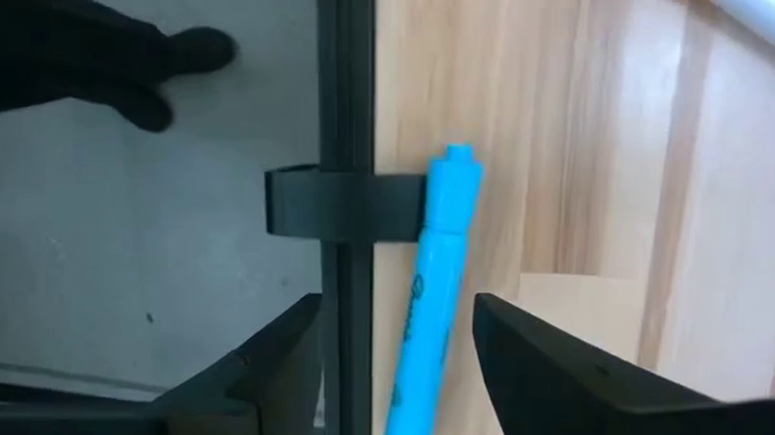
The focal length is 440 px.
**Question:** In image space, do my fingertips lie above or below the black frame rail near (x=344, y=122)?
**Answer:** Below

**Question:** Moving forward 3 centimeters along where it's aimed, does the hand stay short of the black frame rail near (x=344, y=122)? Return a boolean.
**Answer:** True

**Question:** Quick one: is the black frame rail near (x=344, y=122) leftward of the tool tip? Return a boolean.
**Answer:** True

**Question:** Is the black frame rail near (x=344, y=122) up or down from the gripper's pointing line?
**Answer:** up

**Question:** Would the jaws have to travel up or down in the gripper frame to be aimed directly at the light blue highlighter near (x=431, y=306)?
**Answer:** down

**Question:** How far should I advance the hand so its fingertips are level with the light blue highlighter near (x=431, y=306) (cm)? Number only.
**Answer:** 4

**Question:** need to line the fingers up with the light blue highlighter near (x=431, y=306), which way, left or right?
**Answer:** right

